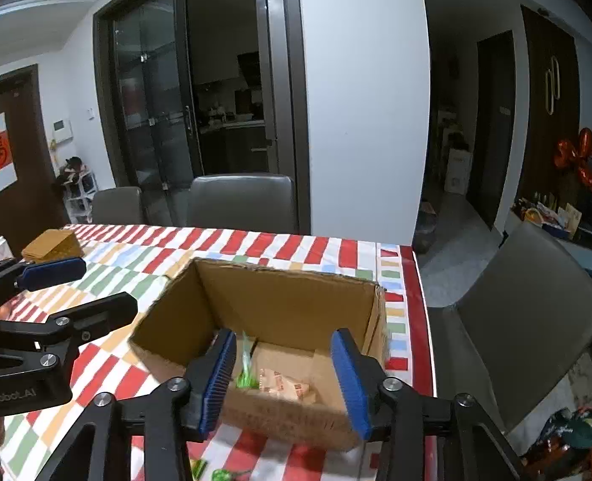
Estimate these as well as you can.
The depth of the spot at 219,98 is 3418 mm.
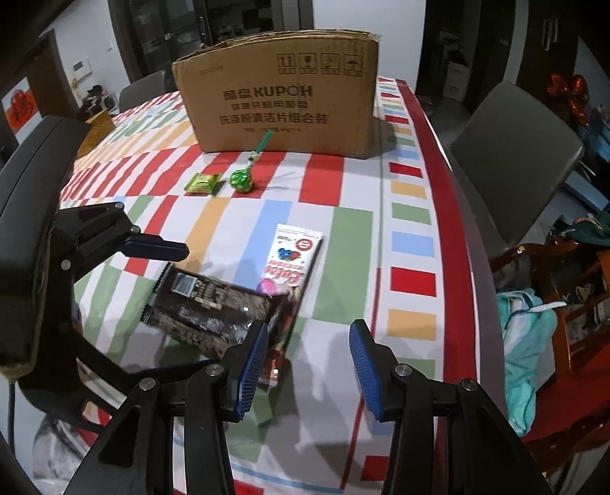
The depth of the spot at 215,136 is 265 mm.
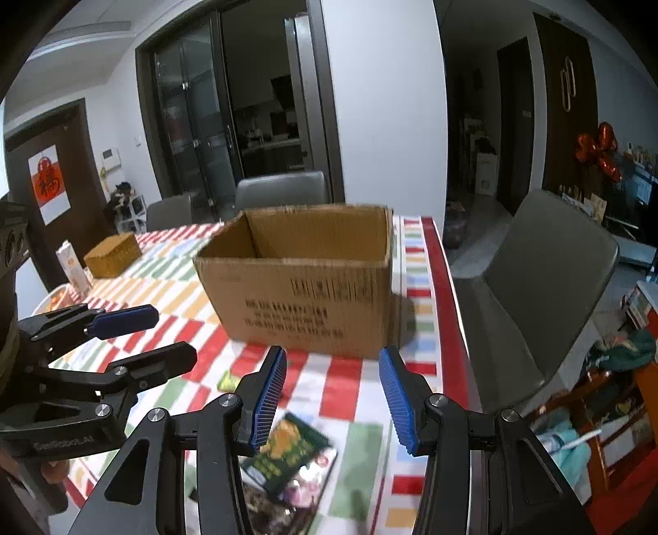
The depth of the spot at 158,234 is 872 mm.
